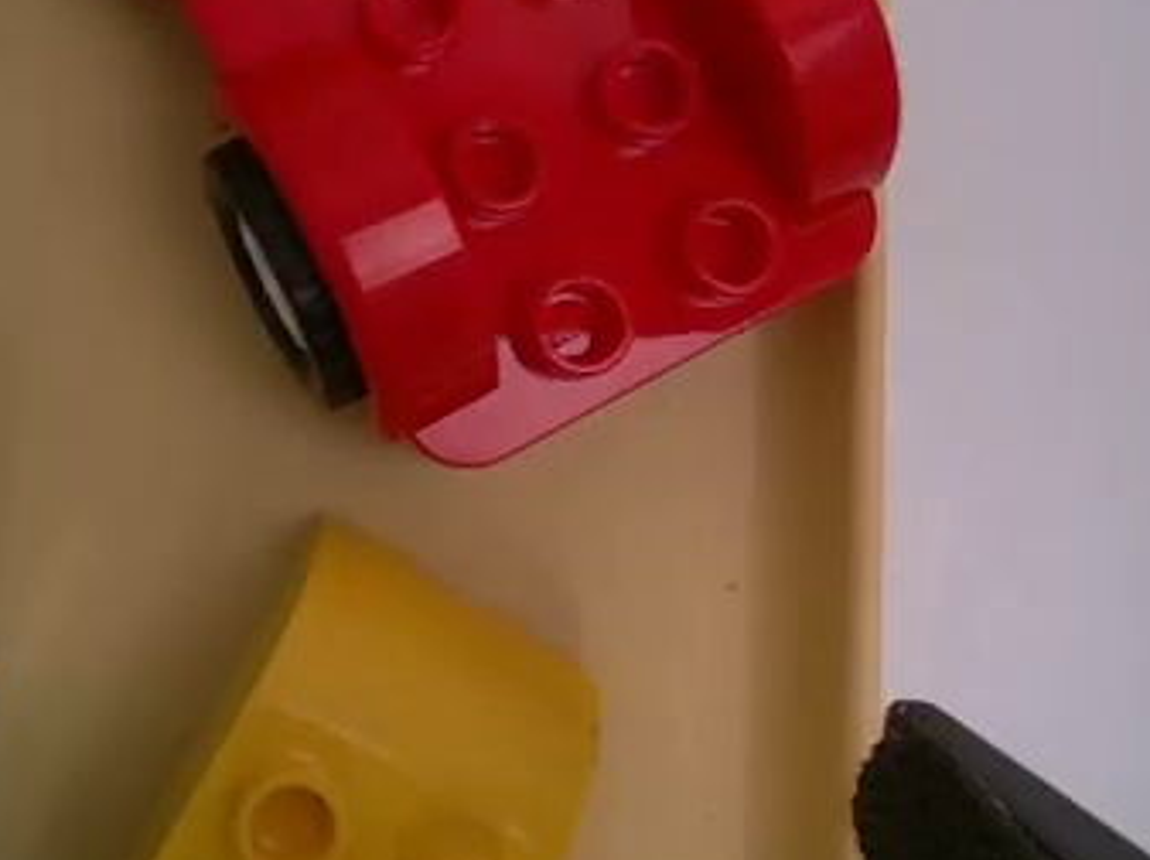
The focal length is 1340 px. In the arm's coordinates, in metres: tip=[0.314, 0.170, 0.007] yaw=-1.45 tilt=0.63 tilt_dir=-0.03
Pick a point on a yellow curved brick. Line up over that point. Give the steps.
Yellow curved brick: at (346, 830)
Where the gripper would land: (370, 729)
Error right in the image ≈ -0.002 m
Error up in the image ≈ -0.008 m
Image right, in the arm's axes = (cos(yaw), sin(yaw)) = (cos(-1.45), sin(-1.45)) = (0.121, -0.993)
Image up, in the arm's axes = (-sin(yaw), cos(yaw)) = (0.993, 0.121)
Move = error right × image right + error up × image up = -0.002 × (0.121, -0.993) + (-0.008) × (0.993, 0.121) = (-0.008, 0.001) m
Goal = tip + move = (0.314, 0.170) + (-0.008, 0.001) = (0.306, 0.171) m
Distance to move = √((-0.008)² + 0.001²) = 0.008 m
Lined up before moving (within 0.02 m)? 0.008 < 0.02, so yes
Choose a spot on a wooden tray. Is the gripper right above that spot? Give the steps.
Wooden tray: at (841, 489)
Where the gripper would land: (370, 729)
Error right in the image ≈ 0.052 m
Error up in the image ≈ 0.021 m
Image right, in the arm's axes = (cos(yaw), sin(yaw)) = (cos(-1.45), sin(-1.45)) = (0.121, -0.993)
Image up, in the arm's axes = (-sin(yaw), cos(yaw)) = (0.993, 0.121)
Move = error right × image right + error up × image up = 0.052 × (0.121, -0.993) + 0.021 × (0.993, 0.121) = (0.027, -0.049) m
Goal = tip + move = (0.314, 0.170) + (0.027, -0.049) = (0.341, 0.121) m
Distance to move = √(0.027² + (-0.049)²) = 0.056 m
Lined up (within 0.02 m)? 0.056 ≥ 0.02, so no
